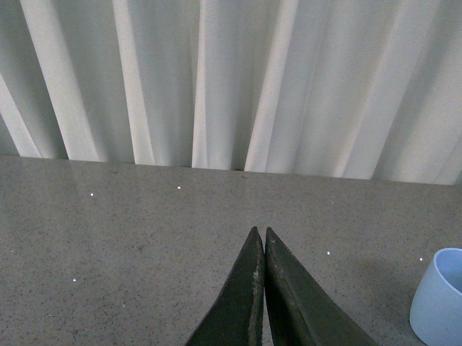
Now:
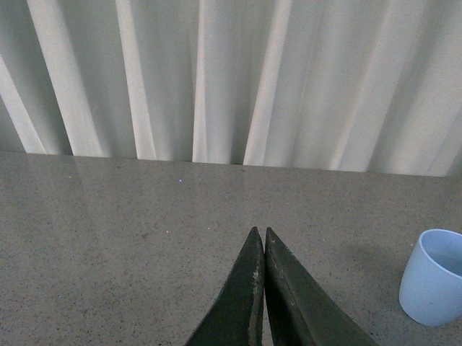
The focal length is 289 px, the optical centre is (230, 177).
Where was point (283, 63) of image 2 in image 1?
[287, 66]
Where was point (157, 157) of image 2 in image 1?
[155, 162]
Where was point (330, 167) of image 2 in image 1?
[334, 174]
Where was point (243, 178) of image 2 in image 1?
[244, 185]
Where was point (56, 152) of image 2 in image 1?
[51, 156]
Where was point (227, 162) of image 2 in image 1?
[227, 168]
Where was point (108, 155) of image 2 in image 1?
[105, 159]
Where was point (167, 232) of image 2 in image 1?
[165, 244]
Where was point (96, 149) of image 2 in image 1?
[92, 153]
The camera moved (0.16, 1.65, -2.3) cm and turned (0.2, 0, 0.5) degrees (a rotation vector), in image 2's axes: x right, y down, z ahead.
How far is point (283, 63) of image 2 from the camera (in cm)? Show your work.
Match in image 1: (287, 66)
Lens distortion: small
With the camera's turn undone = (287, 66) rotated by (-0.2, 0, -0.5) degrees = (286, 67)
Disparity in y = 67 − 63 = 4 px, too small to triangulate
Depth ≈ 53.6 cm
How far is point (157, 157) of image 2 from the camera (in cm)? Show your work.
Match in image 1: (155, 162)
Lens distortion: small
With the camera's turn undone = (155, 162) rotated by (-0.2, 0, -0.5) degrees = (155, 164)
Disparity in y = 164 − 157 = 7 px, too small to triangulate
Depth ≈ 67.5 cm
